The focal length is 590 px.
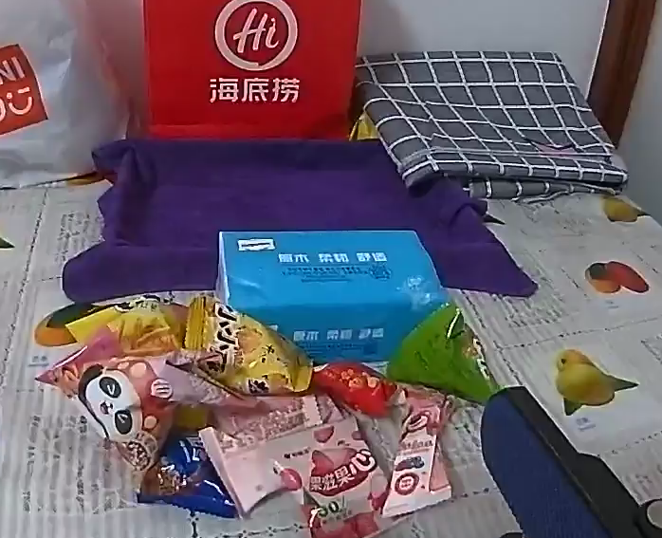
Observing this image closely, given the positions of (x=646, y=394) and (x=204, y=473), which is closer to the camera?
(x=204, y=473)

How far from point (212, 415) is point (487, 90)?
1.917 ft

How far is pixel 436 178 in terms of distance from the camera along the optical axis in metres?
0.596

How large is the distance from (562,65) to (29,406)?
0.794 metres

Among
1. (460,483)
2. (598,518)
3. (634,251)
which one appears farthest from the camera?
(634,251)

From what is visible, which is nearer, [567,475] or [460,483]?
[567,475]

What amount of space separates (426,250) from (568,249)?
22.5 centimetres

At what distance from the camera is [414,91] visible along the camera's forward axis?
70.0cm

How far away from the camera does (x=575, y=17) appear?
2.522 feet

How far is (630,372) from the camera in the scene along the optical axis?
438 mm

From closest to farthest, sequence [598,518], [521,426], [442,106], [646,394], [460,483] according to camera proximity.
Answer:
[598,518]
[521,426]
[460,483]
[646,394]
[442,106]

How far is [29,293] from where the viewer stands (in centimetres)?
42.2

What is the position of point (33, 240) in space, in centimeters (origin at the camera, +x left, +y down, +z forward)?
(26.6, -2.3, 47.5)

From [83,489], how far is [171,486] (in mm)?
53

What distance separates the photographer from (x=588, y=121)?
2.437 ft

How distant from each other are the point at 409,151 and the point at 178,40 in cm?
26.5

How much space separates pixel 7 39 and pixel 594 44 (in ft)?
2.682

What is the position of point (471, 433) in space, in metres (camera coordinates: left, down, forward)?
(-0.096, 0.109, 0.373)

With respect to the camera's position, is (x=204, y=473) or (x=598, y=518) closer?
(x=598, y=518)

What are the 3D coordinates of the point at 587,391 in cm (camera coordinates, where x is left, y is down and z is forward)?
(-20.1, 9.6, 41.6)

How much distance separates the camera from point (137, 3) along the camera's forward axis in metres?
0.595

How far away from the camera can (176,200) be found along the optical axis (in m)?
0.556

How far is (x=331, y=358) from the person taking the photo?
0.409 meters
